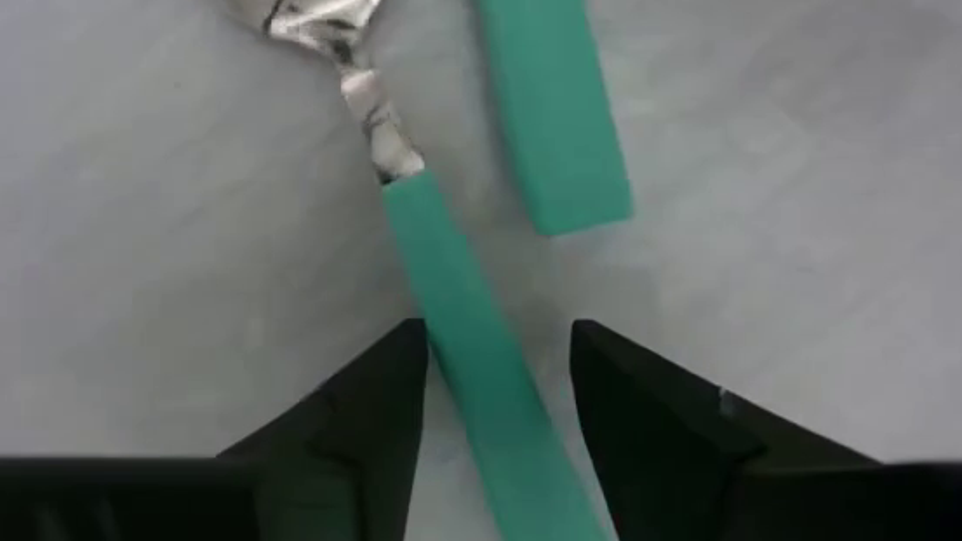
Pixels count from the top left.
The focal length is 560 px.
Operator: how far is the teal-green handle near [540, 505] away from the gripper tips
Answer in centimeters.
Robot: 3.1cm
